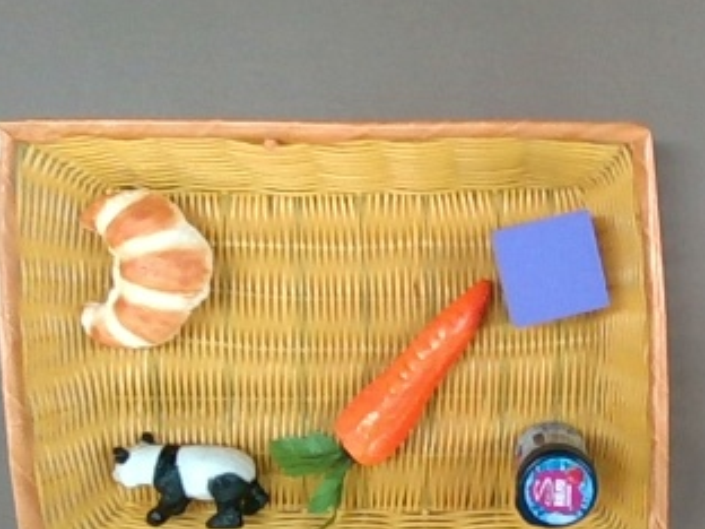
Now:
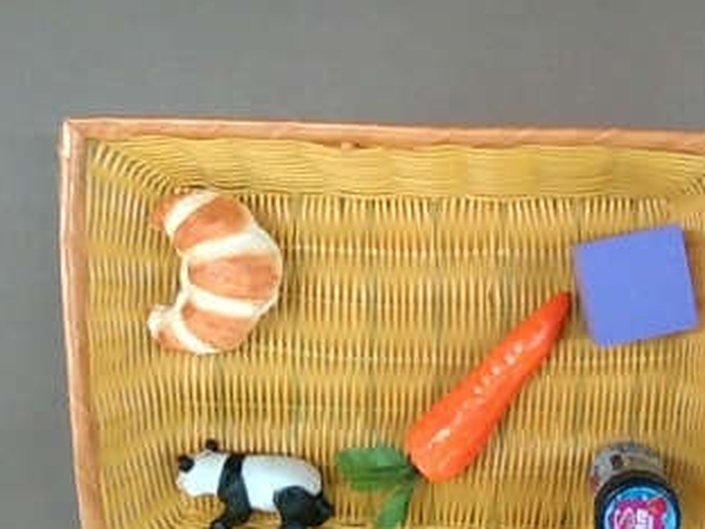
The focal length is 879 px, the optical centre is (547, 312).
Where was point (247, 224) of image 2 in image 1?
[176, 221]
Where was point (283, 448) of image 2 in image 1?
[218, 439]
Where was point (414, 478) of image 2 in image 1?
[346, 462]
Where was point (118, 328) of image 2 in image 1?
[52, 326]
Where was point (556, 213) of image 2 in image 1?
[476, 205]
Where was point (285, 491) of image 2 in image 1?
[219, 478]
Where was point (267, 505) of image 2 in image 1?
[203, 493]
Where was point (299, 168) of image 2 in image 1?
[226, 167]
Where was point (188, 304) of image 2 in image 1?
[120, 299]
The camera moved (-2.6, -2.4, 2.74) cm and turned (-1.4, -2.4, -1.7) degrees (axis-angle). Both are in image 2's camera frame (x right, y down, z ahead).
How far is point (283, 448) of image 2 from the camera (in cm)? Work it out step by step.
Same point in image 1: (218, 439)
Lens distortion: small
Without the rotation = (218, 439) rotated by (1.4, 2.4, 1.7) degrees = (257, 406)
Disparity in y = 406 - 448 = -42 px
Pixels from centre = 406 - 312 = 94 px
Depth = (focal length * move down - pixels from centre * move ahead) / disparity = (879 * (-2.4) - 94 * 2.74) / (-42) = (-2109.6 - 257.56) / (-42) = -2367.16 / (-42) = 56.4 cm
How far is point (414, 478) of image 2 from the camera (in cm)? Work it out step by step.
Same point in image 1: (346, 462)
Lens distortion: small
Without the rotation = (346, 462) rotated by (1.4, 2.4, 1.7) degrees = (381, 433)
Disparity in y = 433 - 478 = -45 px
Pixels from centre = 433 - 312 = 121 px
Depth = (focal length * move down - pixels from centre * move ahead) / disparity = (879 * (-2.4) - 121 * 2.74) / (-45) = (-2109.6 - 331.54) / (-45) = -2441.14 / (-45) = 54.2 cm
